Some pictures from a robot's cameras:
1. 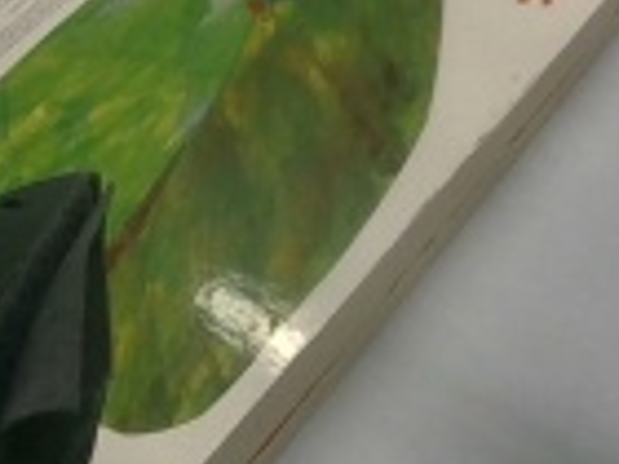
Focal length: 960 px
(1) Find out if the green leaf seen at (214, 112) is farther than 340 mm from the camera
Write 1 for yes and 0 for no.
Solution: 0
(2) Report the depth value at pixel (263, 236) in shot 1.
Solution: 157 mm.
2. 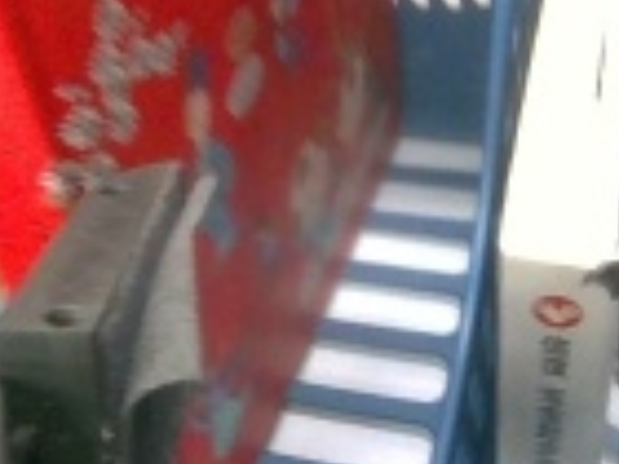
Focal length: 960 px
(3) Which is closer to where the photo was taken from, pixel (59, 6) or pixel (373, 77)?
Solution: Pixel (59, 6).
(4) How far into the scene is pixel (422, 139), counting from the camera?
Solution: 345 mm.
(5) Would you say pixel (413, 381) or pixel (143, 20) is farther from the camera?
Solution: Pixel (413, 381).
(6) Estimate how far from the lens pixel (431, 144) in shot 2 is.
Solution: 343 mm.
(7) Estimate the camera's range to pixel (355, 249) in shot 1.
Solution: 151 mm.
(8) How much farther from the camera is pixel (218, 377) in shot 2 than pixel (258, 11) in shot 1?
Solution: 33 mm.
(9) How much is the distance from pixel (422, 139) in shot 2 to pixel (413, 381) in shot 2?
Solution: 105 mm.
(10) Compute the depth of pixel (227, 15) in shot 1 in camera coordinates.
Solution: 188 mm.
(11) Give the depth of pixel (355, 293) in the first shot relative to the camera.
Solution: 148 mm.
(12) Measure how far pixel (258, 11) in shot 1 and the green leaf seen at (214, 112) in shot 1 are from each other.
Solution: 26 mm.
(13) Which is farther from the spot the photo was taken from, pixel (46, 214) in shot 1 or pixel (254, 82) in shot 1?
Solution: Pixel (254, 82) in shot 1.
